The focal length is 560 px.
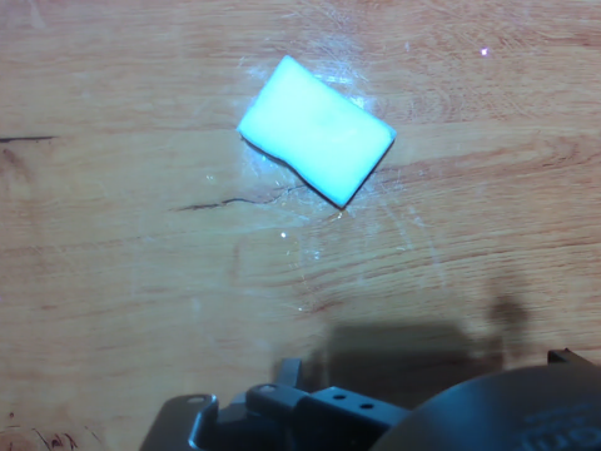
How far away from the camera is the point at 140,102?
431 millimetres

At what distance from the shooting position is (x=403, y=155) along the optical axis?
0.423 meters

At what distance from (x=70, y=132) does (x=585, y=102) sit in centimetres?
38.5

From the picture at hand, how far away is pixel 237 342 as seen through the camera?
43.1 cm

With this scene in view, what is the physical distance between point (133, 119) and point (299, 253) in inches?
6.30

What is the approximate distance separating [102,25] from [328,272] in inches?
9.84

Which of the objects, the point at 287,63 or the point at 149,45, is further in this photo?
the point at 149,45

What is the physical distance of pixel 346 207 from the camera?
42.6 cm

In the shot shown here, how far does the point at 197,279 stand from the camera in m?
0.432

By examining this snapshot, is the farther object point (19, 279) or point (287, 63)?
point (19, 279)

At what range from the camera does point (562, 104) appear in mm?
417

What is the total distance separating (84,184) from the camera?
43.4 centimetres

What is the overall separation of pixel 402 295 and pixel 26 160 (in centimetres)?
30.0

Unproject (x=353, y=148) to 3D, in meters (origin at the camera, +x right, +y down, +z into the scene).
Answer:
(0.037, -0.054, 0.397)

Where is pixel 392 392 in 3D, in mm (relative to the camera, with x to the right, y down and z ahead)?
(70, 127, 426)

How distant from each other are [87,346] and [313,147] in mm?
228

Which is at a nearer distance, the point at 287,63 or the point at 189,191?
the point at 287,63

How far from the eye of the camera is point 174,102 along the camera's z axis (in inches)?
16.92

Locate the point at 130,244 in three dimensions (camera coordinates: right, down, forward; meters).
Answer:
(-0.128, 0.015, 0.434)

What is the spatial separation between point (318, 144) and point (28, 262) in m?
0.237

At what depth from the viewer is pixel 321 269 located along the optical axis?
0.428 metres
